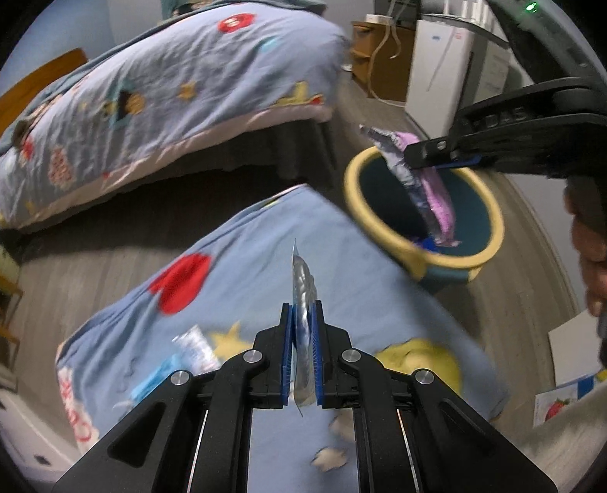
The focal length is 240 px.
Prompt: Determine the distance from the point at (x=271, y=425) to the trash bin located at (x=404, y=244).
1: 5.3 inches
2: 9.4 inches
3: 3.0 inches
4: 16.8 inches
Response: 2

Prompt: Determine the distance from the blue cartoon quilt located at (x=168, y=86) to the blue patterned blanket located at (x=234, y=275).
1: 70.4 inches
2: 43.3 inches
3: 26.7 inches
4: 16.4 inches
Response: 4

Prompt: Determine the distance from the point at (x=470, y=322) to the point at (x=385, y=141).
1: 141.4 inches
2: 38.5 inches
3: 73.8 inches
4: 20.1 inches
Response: 4

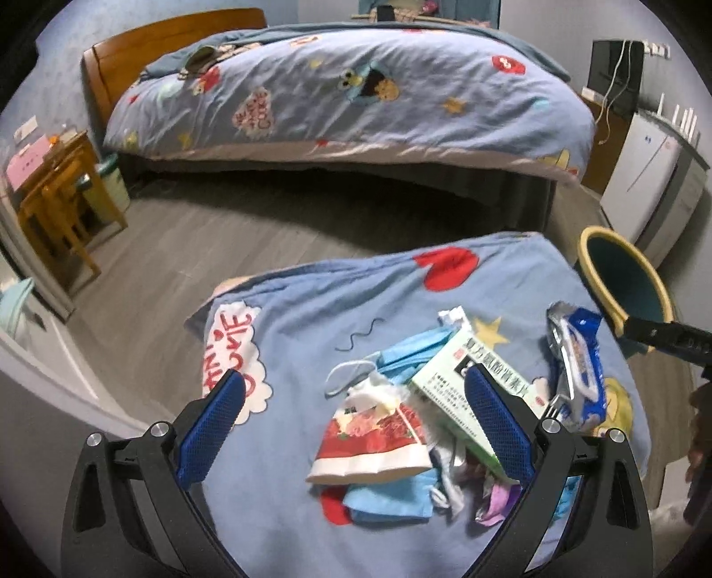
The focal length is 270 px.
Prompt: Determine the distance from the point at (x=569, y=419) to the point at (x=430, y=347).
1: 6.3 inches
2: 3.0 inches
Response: 1

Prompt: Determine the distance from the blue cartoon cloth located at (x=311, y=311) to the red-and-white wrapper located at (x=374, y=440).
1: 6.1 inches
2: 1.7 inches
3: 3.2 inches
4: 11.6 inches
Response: 1

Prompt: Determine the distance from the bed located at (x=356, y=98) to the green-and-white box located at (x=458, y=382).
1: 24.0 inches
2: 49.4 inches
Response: 1

